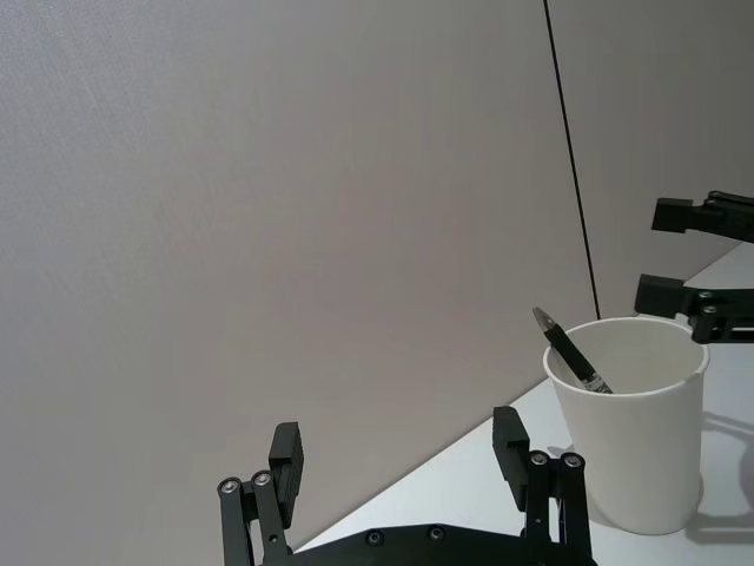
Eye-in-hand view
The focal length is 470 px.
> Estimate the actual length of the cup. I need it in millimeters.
approximately 135 mm
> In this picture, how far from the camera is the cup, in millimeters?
approximately 252 mm
